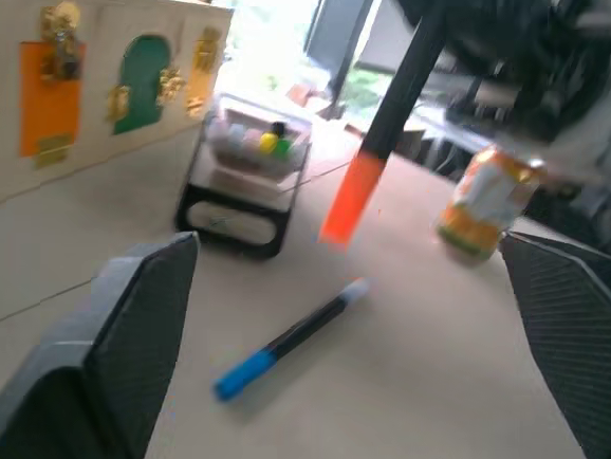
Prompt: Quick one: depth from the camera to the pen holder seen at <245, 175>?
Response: 0.299 meters

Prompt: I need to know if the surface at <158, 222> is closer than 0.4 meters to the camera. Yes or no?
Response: Yes

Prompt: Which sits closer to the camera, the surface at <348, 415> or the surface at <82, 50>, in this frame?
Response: The surface at <348, 415>

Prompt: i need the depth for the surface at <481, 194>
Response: 0.370 meters

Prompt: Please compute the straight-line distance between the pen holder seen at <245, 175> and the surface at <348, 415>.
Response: 0.173 meters

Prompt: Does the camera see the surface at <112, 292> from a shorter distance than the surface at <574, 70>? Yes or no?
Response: Yes

